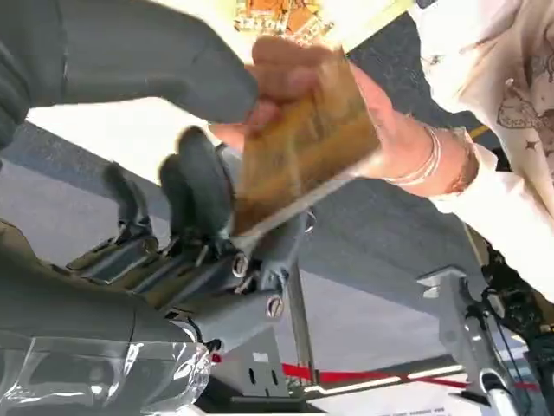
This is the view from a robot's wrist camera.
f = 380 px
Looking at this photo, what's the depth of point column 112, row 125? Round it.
The depth is 19 in.
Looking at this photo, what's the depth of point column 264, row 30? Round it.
The depth is 16 in.
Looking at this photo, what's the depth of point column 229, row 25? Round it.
The depth is 15 in.
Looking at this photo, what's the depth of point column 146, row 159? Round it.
The depth is 22 in.
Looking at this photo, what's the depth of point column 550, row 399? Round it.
The depth is 52 in.
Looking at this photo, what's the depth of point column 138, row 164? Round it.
The depth is 22 in.
